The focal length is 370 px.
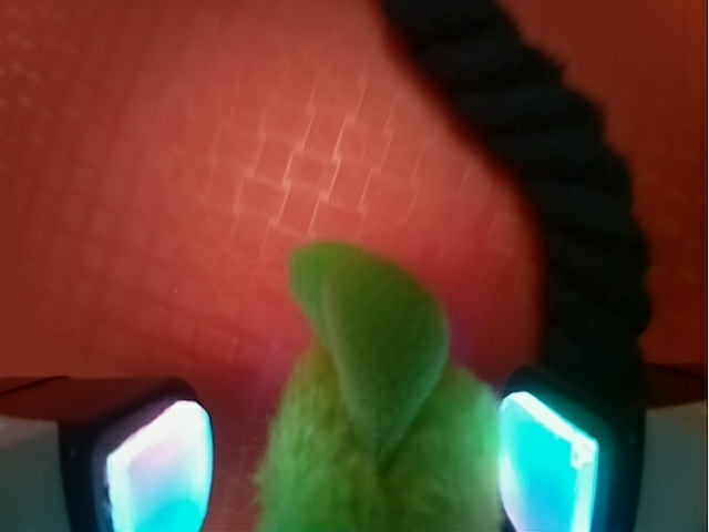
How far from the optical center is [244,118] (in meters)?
0.087

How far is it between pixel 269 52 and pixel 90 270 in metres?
0.073

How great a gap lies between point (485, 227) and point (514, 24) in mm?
47

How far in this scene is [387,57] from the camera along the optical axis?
0.270 feet

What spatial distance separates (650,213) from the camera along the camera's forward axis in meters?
0.078

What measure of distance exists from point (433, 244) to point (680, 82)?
0.232 ft

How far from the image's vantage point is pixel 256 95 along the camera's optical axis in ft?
0.283

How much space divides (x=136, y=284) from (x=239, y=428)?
45 millimetres

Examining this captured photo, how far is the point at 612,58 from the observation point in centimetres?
7.7

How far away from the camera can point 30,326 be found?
97 mm

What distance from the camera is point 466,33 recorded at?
77 millimetres

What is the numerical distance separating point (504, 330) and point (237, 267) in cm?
6.5

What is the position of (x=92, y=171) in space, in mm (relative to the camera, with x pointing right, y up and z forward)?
(-64, 26, 92)

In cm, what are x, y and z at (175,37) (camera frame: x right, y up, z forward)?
(-4.1, 5.9, 8.8)

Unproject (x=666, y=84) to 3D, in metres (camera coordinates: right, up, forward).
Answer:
(0.077, 0.044, 0.075)

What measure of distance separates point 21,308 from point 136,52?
78 mm

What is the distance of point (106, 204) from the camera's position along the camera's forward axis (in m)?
0.092

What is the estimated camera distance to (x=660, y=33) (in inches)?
2.93
